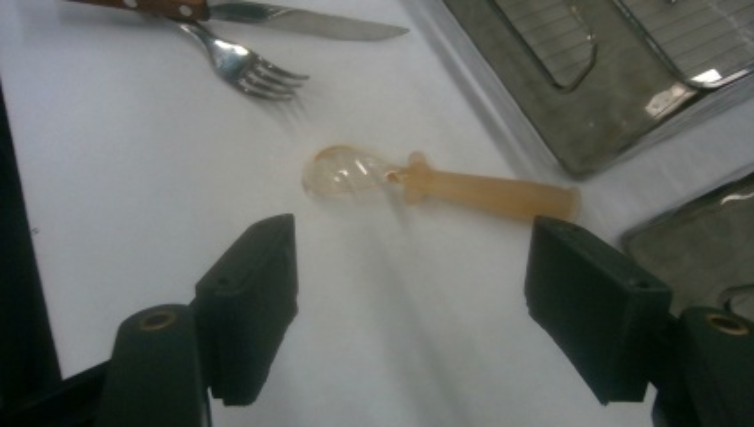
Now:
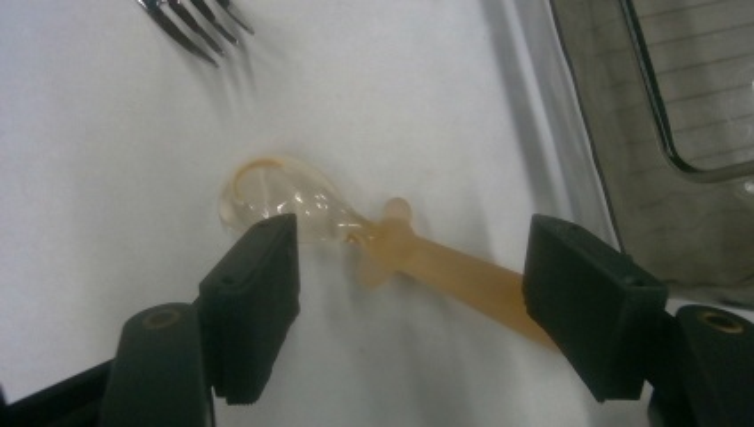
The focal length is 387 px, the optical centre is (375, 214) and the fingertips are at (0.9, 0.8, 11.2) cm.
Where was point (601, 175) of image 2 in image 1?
[529, 119]
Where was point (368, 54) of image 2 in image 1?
[372, 84]
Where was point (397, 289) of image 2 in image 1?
[428, 205]
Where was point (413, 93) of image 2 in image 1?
[404, 99]
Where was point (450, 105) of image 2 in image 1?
[428, 101]
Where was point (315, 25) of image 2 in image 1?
[336, 75]
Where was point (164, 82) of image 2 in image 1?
[251, 123]
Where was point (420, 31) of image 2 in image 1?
[398, 66]
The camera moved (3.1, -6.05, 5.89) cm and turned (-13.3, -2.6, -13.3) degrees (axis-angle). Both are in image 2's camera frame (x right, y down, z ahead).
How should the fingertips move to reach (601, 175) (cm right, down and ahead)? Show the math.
In image 1: (529, 119)
Lens distortion: small
Without the rotation = (529, 119) rotated by (13.3, 2.6, 13.3) degrees = (594, 60)
Shift in y = 60 - 175 = -115 px
Pixels from centre = 60 - 214 = -154 px
Depth = (focal length × move down - pixels from centre × move ahead) / shift = (387 × (-6.05) - (-154) × 5.89) / (-115) = (-2341.35 - (-907.06)) / (-115) = -1434.29 / (-115) = 12.5 cm
Right of the camera = (x - centre x) × depth / focal length = (601 - 375) × 12.5 / 387 = 7.3 cm
Down from the camera = (y - centre y) × depth / focal length = (175 - 214) × 12.5 / 387 = -1.3 cm
Offset = (right, down, depth) - fingertips = (7.3, -1.3, 12.5) - (0.9, 0.8, 11.2) = (6.4, -2.1, 1.3) cm
Between the fingers? no
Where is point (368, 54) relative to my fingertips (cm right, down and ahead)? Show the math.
In image 1: (372, 84)
Lens distortion: small
Without the rotation = (372, 84) rotated by (13.3, 2.6, 13.3) degrees = (435, -21)
Shift in y = -21 - 54 = -75 px
Pixels from centre = -21 - 214 = -235 px
Depth = (focal length × move down - pixels from centre × move ahead) / shift = (387 × (-6.05) - (-235) × 5.89) / (-75) = (-2341.35 - (-1384.15)) / (-75) = -957.2 / (-75) = 12.8 cm
Right of the camera = (x - centre x) × depth / focal length = (368 - 375) × 12.8 / 387 = -0.2 cm
Down from the camera = (y - centre y) × depth / focal length = (54 - 214) × 12.8 / 387 = -5.3 cm
Offset = (right, down, depth) - fingertips = (-0.2, -5.3, 12.8) - (0.9, 0.8, 11.2) = (-1.1, -6.1, 1.6) cm
Between the fingers? no
